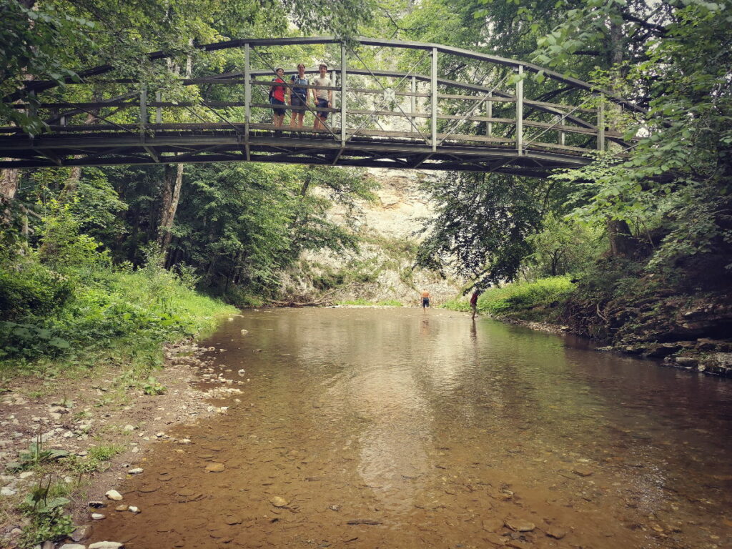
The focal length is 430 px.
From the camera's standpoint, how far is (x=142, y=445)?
4.52 meters

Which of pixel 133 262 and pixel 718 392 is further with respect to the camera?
pixel 133 262

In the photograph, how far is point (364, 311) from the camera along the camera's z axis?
25.1 metres

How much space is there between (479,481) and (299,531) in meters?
1.76

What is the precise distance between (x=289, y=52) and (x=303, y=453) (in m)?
21.8

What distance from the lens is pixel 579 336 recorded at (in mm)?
14594

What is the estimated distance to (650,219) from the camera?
10.9m

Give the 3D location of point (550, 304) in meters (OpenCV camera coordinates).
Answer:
(8.17, 1.34, 18.81)

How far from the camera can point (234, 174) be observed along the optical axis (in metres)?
21.0

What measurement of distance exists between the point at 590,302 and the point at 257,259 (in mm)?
16141

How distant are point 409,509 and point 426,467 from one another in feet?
2.57

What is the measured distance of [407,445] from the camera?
4820 millimetres

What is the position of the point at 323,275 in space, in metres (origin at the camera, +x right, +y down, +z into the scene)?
(-3.26, 0.08, 32.59)

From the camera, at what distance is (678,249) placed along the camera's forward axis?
9422 mm

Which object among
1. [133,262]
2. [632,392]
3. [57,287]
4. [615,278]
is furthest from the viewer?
[133,262]

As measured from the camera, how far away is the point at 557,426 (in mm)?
5523

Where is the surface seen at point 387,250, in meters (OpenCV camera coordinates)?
(1.83, -2.07, 36.84)

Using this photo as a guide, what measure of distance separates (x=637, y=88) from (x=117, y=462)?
52.7 feet

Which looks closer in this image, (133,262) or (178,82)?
(178,82)

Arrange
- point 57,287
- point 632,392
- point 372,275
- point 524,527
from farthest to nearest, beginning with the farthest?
point 372,275 > point 57,287 > point 632,392 > point 524,527

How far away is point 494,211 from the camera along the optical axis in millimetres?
16500

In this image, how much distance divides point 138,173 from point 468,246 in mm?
16237

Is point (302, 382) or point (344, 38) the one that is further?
point (344, 38)
